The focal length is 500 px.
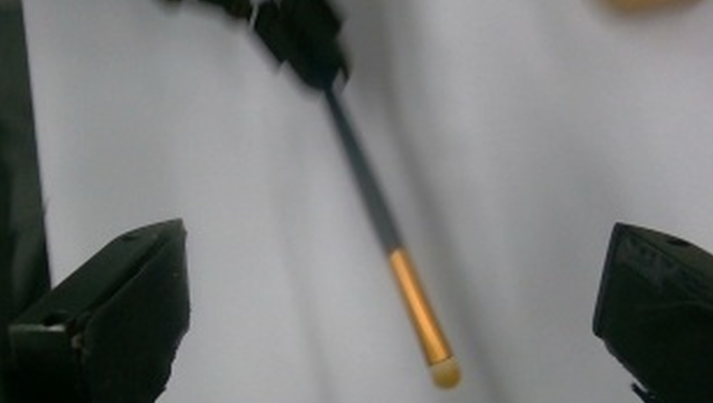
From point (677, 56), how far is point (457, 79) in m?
0.114

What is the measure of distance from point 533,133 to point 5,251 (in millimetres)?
291

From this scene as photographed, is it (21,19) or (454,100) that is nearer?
(454,100)

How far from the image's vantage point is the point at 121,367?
6.8 centimetres

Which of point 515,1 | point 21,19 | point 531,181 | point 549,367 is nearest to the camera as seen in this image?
point 549,367

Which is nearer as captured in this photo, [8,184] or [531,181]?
[531,181]

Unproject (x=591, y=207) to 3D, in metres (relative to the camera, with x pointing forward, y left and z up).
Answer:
(0.251, -0.116, -0.003)

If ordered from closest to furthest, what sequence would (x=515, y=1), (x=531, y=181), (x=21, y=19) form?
(x=531, y=181) → (x=515, y=1) → (x=21, y=19)

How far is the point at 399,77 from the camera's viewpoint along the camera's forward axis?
269 millimetres

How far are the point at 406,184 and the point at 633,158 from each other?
0.114m

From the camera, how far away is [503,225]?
250 millimetres

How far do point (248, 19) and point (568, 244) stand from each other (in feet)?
0.585

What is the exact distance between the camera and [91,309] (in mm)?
63

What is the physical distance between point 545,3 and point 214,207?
20.6 centimetres

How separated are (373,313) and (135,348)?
179 millimetres

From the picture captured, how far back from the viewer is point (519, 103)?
264mm

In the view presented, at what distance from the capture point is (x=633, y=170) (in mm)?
255

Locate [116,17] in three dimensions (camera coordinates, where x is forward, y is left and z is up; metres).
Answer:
(0.281, 0.135, 0.103)

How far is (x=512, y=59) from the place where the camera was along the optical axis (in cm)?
27.0

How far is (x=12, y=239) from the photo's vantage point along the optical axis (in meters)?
0.272

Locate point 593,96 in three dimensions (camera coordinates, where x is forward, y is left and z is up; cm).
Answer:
(26.4, -12.2, 5.4)

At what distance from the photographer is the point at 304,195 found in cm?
25.6

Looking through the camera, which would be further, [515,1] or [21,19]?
[21,19]
